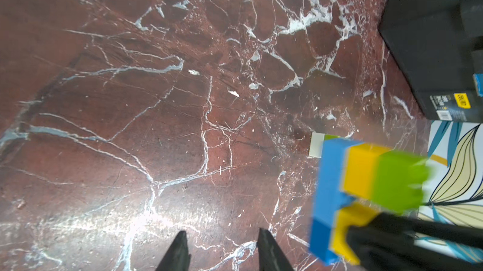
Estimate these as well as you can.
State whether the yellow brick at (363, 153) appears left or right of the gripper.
right
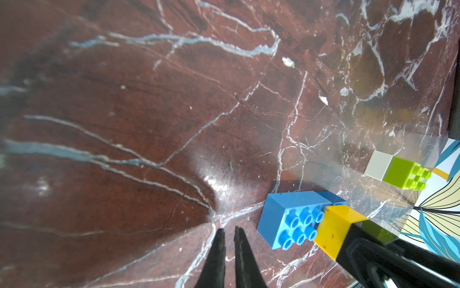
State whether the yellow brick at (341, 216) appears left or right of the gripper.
right
